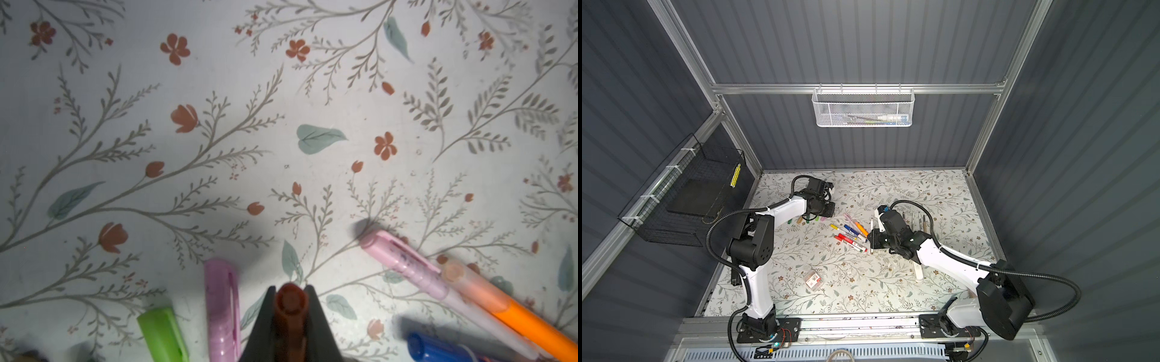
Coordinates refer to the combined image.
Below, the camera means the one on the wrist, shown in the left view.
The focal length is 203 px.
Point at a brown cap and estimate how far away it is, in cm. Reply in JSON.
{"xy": [291, 305], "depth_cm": 7.5}
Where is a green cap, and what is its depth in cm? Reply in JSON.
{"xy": [162, 335], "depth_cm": 10.7}
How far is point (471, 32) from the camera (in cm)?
14.5
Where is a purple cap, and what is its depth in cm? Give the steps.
Location: (222, 310)
Edge pixels: (206, 311), (239, 308)
Size in pixels = sqrt((239 - 206)**2 + (311 - 308)**2) = 33 px
Actual size ~ 1.9 cm
Distance from the camera = focal length * actual size / size in pixels = 203 * 1.9 / 33 = 11.7 cm
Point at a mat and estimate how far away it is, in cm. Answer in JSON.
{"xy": [312, 78], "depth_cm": 13.0}
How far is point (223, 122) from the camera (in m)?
0.123
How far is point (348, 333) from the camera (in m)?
0.127
